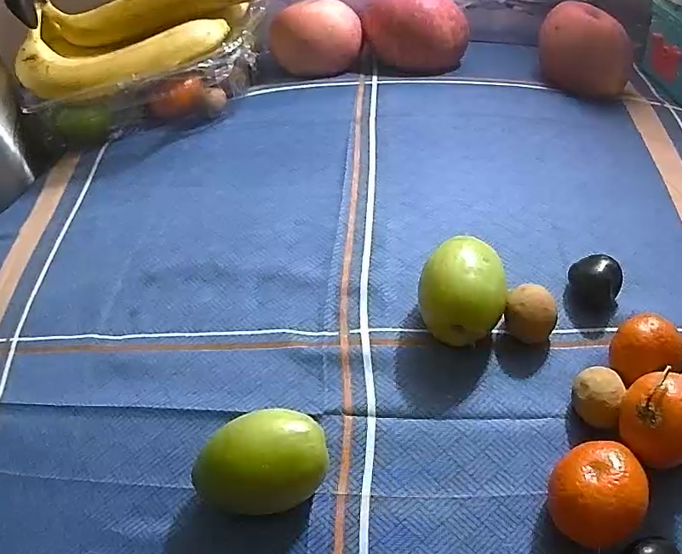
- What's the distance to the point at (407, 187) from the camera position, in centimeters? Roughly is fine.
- 30 centimeters
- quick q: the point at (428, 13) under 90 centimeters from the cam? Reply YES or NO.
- YES
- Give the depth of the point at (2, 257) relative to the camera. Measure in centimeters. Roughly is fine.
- 31 centimeters
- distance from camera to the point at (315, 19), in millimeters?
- 363 millimeters
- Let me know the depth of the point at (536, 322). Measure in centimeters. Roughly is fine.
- 21 centimeters
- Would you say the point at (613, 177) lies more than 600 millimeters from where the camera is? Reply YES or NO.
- NO
